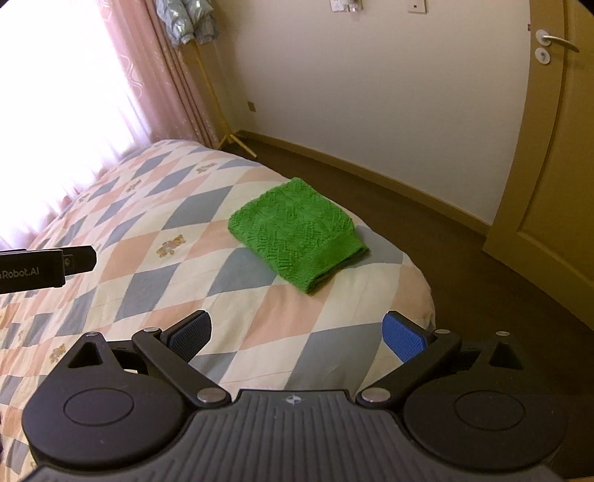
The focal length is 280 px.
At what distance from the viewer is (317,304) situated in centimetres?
47.3

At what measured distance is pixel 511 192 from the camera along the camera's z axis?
2.674 ft

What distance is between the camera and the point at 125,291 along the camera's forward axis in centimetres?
58.8

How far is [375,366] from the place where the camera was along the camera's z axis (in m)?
0.41

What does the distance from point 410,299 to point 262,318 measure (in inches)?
10.86

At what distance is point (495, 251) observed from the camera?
103.4cm

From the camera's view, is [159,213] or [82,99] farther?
[82,99]

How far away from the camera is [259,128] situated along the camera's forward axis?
83.14 inches

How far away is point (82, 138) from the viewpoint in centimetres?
132.0

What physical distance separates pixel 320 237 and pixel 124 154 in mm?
1804

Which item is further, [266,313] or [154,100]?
[154,100]

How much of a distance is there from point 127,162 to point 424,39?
1.48 metres

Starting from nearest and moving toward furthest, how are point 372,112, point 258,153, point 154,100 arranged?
point 372,112 → point 154,100 → point 258,153

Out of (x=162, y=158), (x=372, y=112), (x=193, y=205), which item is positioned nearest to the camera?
(x=193, y=205)

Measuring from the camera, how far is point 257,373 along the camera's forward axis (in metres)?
0.41

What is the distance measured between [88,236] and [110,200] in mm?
203

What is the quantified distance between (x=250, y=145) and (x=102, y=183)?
1358 millimetres

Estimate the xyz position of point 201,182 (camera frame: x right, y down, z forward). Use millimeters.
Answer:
(-296, -218, 808)

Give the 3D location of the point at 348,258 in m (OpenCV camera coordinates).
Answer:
(0.100, 0.012, 0.526)

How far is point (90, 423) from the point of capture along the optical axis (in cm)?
3.7

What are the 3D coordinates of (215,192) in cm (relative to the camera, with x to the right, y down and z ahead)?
(-22.8, -17.0, 75.0)

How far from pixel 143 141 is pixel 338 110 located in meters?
1.37

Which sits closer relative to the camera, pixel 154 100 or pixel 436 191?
pixel 436 191
